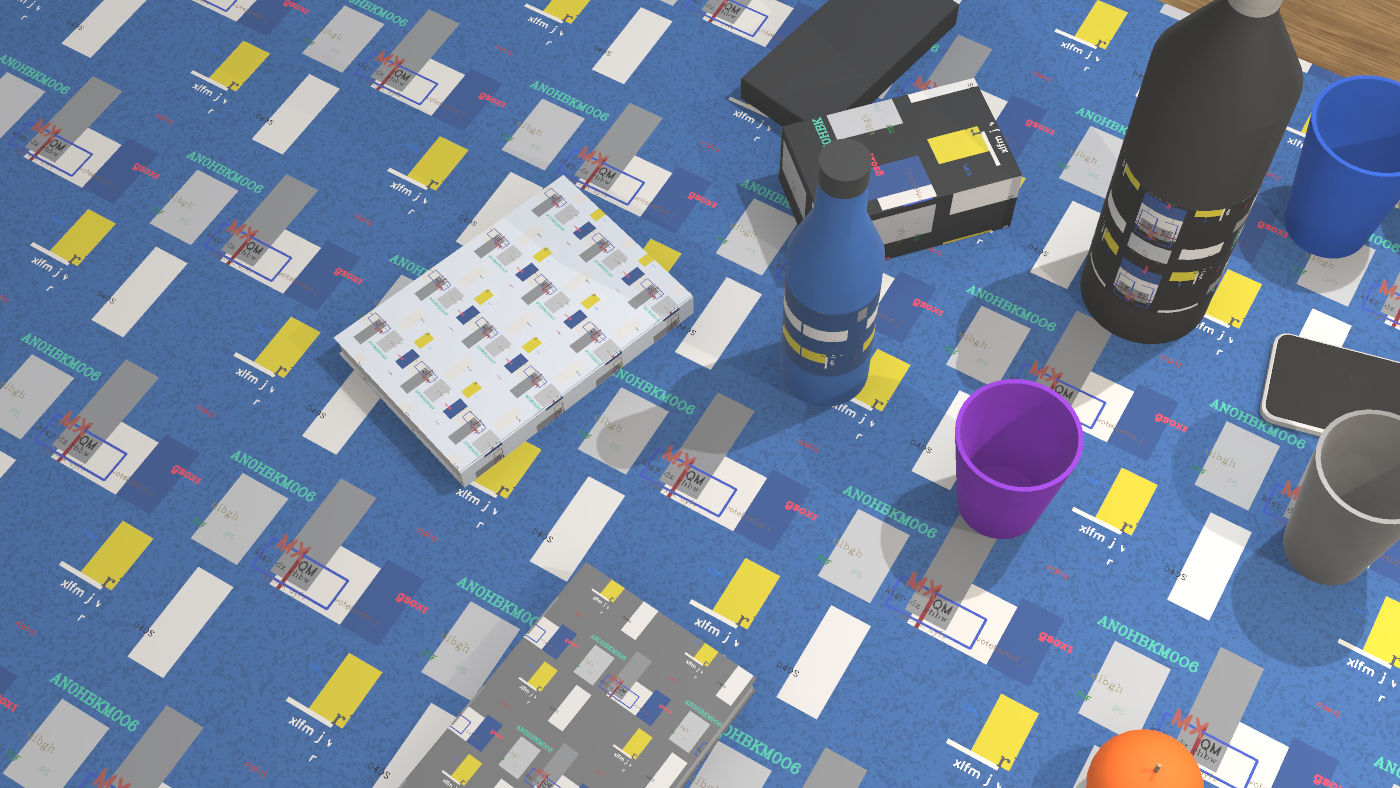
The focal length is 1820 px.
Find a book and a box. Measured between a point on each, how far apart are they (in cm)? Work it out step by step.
Book: pixel (514, 328), depth ≈ 121.8 cm
Box: pixel (915, 166), depth ≈ 123.2 cm
Gap in the image plane ≈ 29.2 cm
Depth gap = 123.2 − 121.8 = 1.4 cm
Straight-line distance = √(gap in the image plane² + depth gap²) = √(29.2² + 1.4²) = 29.2 cm
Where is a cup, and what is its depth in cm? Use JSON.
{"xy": [1362, 482], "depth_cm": 112.9}
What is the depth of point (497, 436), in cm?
117.7
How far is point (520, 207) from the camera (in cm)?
126.7
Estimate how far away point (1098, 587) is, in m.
1.144
